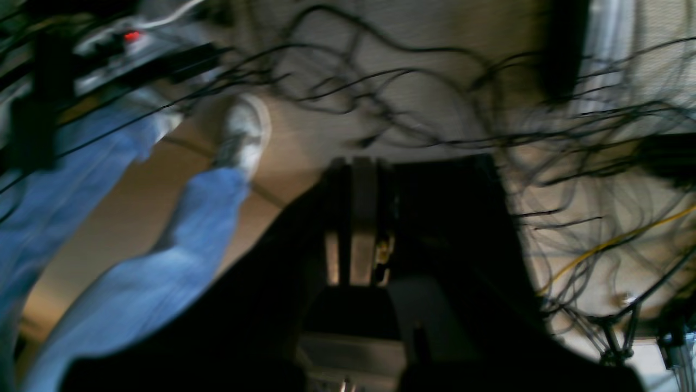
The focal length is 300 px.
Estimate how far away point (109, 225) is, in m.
1.135
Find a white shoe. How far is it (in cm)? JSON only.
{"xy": [247, 120], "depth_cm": 74.7}
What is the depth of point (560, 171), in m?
0.690
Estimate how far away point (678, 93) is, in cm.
54.3
